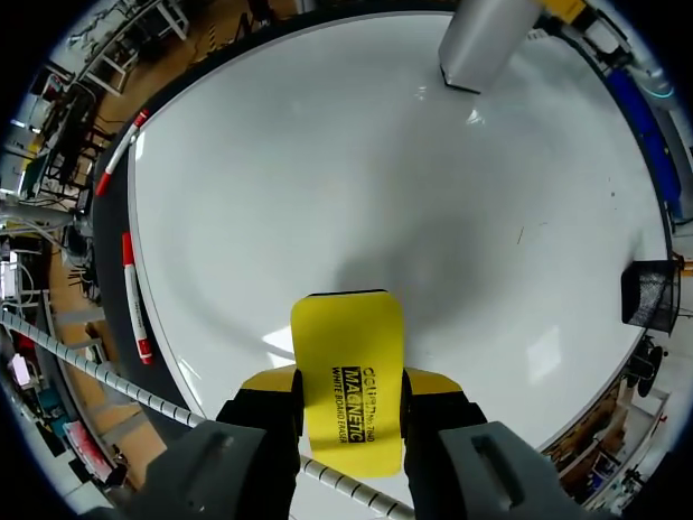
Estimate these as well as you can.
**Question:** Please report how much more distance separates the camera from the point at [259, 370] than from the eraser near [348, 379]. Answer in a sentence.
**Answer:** Along the viewing axis, the point at [259, 370] lies beyond the eraser near [348, 379] by 73 mm.

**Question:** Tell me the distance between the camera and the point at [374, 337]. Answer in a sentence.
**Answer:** The point at [374, 337] lies at roughly 93 mm from the camera.

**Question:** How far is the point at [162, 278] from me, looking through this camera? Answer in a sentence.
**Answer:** The distance from the camera to the point at [162, 278] comes out to 173 mm.

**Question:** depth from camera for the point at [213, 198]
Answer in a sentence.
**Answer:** In camera coordinates, the point at [213, 198] has a depth of 172 mm.

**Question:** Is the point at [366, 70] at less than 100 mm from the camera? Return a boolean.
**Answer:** False

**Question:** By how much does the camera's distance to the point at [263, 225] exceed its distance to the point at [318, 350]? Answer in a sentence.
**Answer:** Measured from the camera, the point at [263, 225] sits behind the point at [318, 350] by 75 mm.

